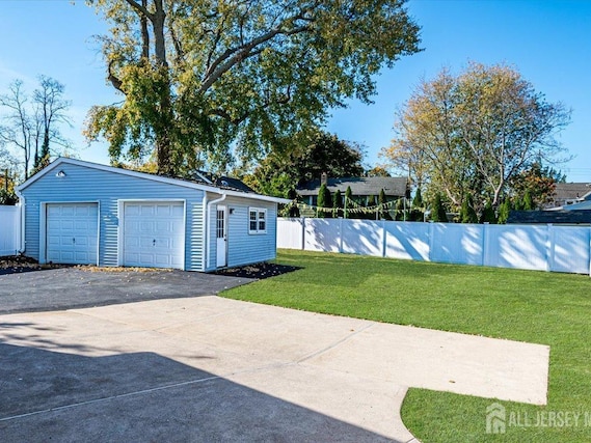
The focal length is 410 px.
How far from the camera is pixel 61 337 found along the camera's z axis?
556 cm

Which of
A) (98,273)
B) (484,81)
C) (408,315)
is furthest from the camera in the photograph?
(484,81)

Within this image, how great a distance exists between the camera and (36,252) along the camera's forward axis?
14.4 meters

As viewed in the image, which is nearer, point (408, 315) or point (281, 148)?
point (408, 315)

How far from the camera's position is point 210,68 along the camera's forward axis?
19907 millimetres

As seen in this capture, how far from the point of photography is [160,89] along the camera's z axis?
17.2m

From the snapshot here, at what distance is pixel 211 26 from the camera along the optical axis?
19.8 m

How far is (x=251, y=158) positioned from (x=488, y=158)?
18672 millimetres

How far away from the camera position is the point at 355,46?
17.2 metres

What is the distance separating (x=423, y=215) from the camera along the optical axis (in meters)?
25.0

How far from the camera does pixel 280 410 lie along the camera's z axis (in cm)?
354

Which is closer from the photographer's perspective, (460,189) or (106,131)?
(106,131)

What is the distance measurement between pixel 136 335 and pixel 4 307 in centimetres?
320

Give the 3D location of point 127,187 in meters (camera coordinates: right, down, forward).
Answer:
(-5.35, -1.09, 13.12)

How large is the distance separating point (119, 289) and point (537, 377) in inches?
326

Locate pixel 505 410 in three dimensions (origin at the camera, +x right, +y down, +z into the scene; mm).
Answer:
(1822, 1642, 3625)

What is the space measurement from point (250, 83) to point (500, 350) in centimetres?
1791

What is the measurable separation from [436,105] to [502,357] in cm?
2767

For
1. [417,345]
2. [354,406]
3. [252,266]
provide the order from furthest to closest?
1. [252,266]
2. [417,345]
3. [354,406]

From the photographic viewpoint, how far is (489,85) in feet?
91.2

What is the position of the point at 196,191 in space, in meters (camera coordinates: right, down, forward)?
(-2.98, -0.91, 12.47)

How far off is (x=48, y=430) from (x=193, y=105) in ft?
55.0

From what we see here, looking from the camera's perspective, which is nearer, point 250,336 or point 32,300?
point 250,336
